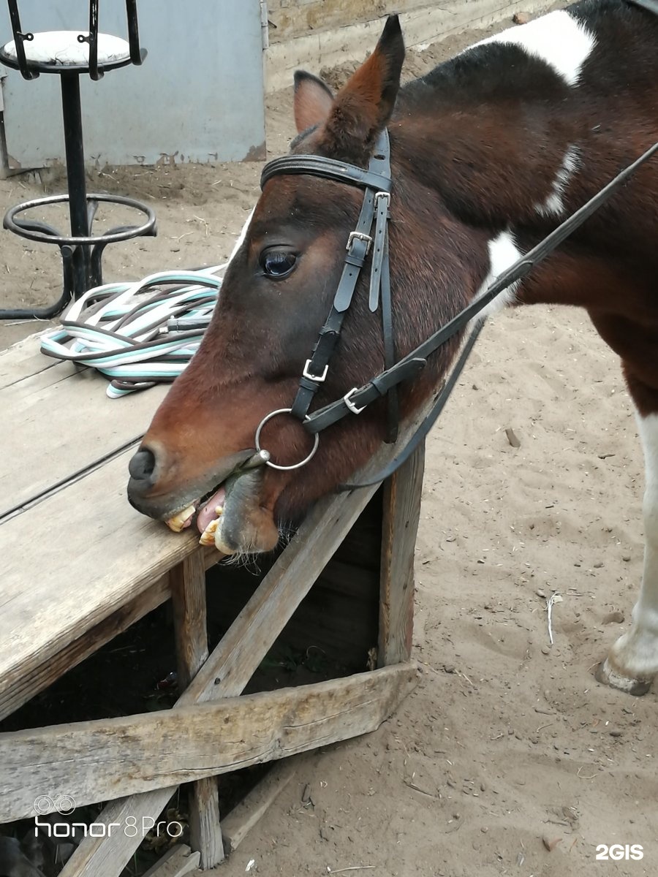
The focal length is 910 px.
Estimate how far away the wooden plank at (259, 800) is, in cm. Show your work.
Edge pixels: (296, 757), (224, 848)
Physical span ~ 30.9 cm
Span in the image = sqrt((296 - 224)**2 + (848 - 757)**2) = 116 px
Depth = focal length * physical span / span in the image = 910 * 30.9 / 116 = 242.4 cm
